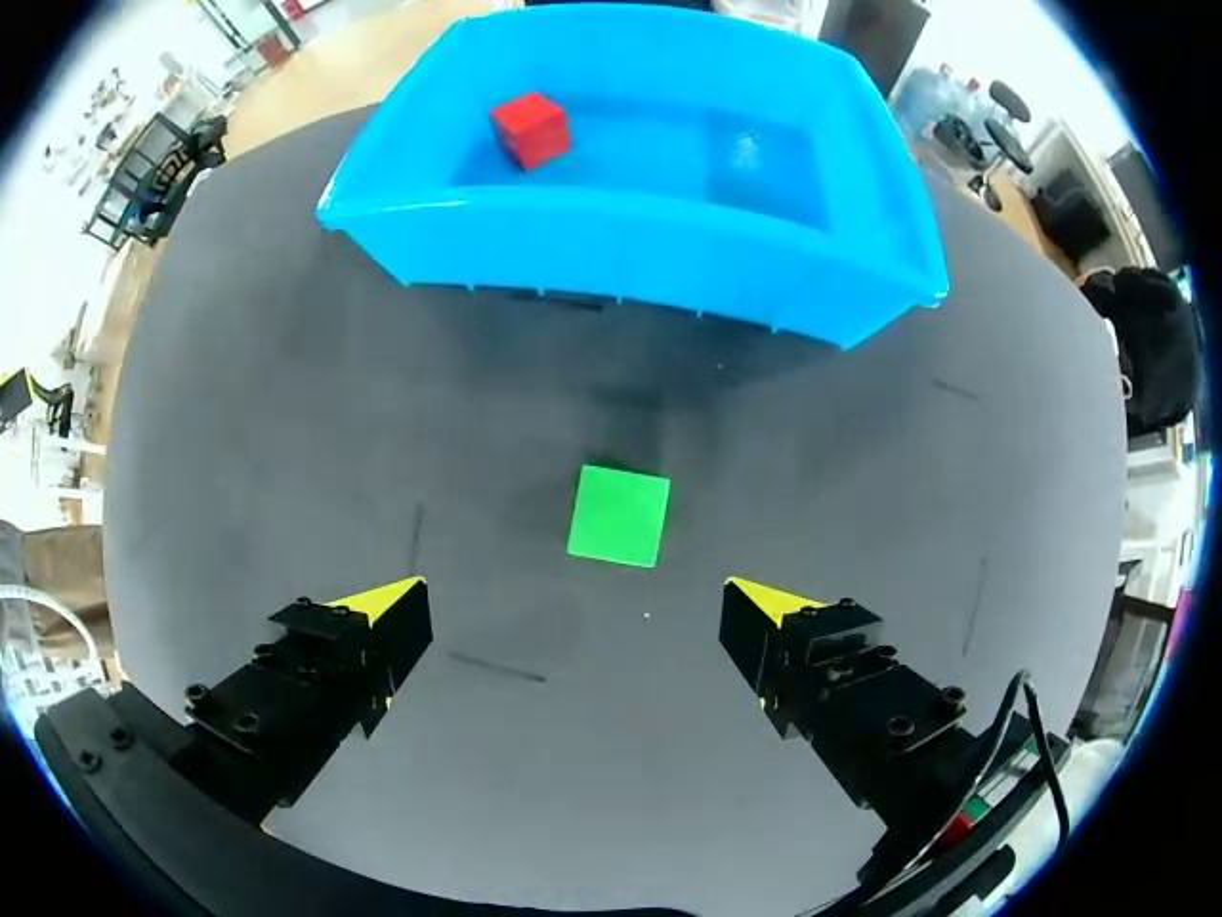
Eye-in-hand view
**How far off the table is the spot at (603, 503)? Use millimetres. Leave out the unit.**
28

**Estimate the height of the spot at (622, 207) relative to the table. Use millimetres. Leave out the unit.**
70

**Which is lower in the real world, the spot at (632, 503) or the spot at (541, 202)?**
spot at (632, 503)

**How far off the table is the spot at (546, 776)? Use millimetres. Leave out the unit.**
0

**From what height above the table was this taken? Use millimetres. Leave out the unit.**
159

